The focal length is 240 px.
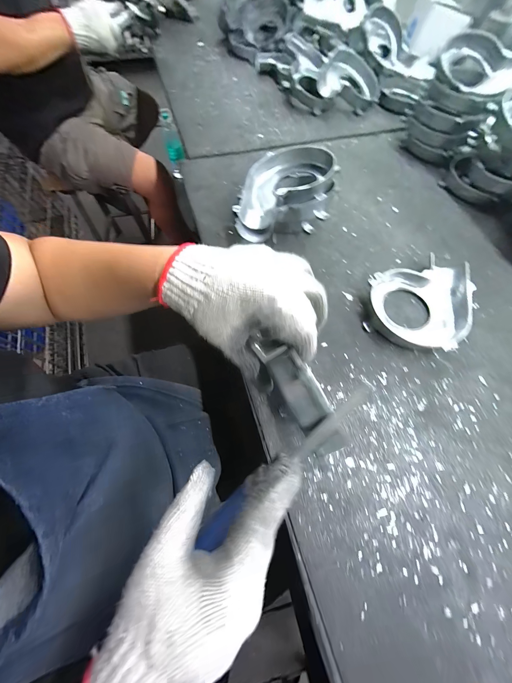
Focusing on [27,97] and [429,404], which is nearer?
[429,404]

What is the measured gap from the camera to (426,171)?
0.579 metres

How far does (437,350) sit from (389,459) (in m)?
0.191

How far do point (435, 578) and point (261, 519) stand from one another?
0.264 meters

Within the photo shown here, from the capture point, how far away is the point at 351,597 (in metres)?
0.261

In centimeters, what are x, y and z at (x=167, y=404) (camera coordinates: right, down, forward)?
(-15.5, 11.0, 42.6)

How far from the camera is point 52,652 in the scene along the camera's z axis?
0.607 feet

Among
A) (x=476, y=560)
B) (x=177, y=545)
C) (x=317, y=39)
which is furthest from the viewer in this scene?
(x=317, y=39)

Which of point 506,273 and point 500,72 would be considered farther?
point 500,72

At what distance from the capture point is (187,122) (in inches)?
24.05

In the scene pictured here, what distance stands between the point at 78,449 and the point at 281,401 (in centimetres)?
23.1

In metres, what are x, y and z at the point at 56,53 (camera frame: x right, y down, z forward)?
(-0.485, -0.698, 0.592)

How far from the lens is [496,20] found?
21.49 inches

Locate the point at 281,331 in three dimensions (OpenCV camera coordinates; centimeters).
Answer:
(2.0, -0.8, 19.3)

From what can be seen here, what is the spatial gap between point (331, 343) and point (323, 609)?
30.9cm

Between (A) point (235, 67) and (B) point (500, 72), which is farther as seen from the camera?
(A) point (235, 67)

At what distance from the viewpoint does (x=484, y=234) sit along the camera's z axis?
497mm

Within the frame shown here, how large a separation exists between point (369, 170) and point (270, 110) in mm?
308

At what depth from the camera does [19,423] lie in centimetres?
18.0

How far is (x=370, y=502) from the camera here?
298 mm

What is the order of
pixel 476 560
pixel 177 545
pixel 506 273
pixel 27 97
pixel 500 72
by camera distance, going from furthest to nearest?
pixel 27 97 → pixel 500 72 → pixel 506 273 → pixel 476 560 → pixel 177 545

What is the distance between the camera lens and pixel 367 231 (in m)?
0.485

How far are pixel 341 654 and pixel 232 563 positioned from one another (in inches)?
8.41
